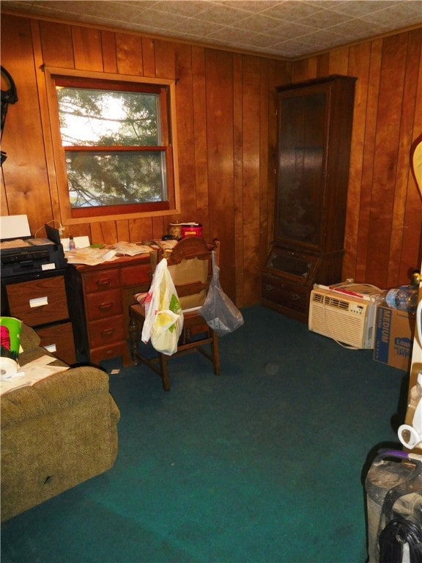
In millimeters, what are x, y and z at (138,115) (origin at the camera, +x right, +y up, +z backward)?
(-586, 1346, -3355)

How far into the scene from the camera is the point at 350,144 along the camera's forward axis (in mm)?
3580

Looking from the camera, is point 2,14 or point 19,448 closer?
point 19,448

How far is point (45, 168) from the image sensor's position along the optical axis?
2.93 metres

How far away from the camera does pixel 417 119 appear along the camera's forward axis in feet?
10.2

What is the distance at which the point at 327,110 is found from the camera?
11.0ft

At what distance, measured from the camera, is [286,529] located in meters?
1.72

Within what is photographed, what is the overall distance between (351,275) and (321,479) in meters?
2.23

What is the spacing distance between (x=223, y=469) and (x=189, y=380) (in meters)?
0.88

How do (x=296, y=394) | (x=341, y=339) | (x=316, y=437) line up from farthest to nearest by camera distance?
(x=341, y=339) > (x=296, y=394) > (x=316, y=437)

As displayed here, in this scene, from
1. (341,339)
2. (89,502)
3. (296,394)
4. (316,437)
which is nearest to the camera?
(89,502)

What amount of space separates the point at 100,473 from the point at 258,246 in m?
2.78

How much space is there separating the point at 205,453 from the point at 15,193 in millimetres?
2115

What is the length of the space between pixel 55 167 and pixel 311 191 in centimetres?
211

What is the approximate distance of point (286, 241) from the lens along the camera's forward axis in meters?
3.97

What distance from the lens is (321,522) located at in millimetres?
1748

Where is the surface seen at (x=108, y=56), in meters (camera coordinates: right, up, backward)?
(-0.75, 1.65, -3.03)

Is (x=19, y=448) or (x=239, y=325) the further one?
(x=239, y=325)

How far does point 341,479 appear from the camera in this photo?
1.97 m

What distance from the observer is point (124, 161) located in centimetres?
334

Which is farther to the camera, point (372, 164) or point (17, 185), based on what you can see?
point (372, 164)

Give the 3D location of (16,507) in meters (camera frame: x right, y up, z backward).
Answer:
(-0.77, -0.89, -1.63)

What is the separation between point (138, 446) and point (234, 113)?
2888 mm
